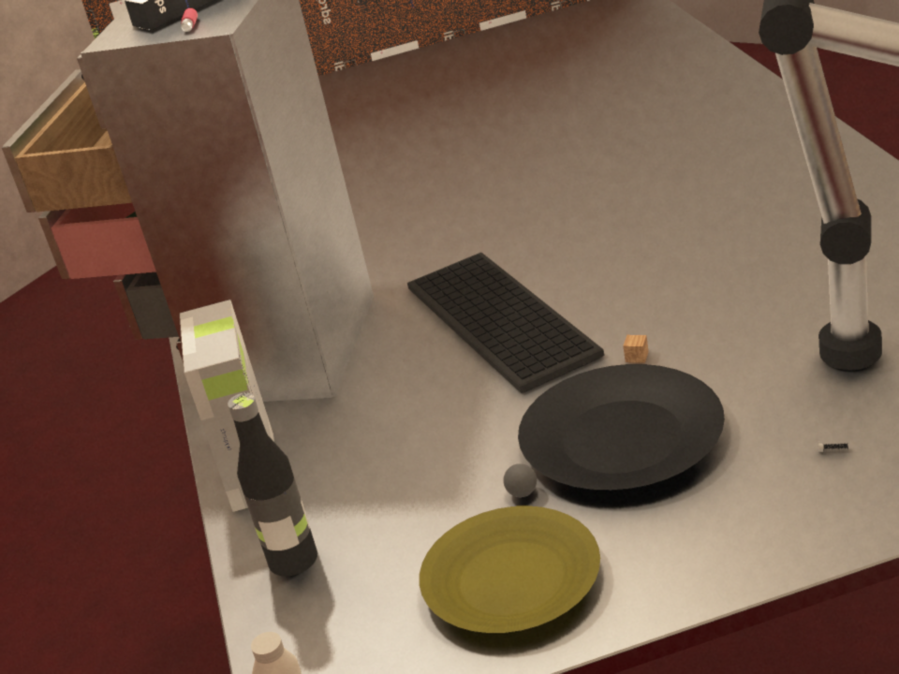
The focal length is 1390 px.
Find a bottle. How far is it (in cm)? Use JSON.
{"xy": [271, 493], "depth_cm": 154.7}
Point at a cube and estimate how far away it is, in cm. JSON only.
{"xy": [636, 348], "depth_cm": 182.8}
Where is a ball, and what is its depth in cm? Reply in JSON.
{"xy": [520, 480], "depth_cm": 162.7}
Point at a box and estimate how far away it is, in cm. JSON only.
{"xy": [216, 382], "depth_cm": 163.4}
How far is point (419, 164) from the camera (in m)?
2.486
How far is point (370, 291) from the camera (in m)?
2.104
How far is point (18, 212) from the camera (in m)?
3.904
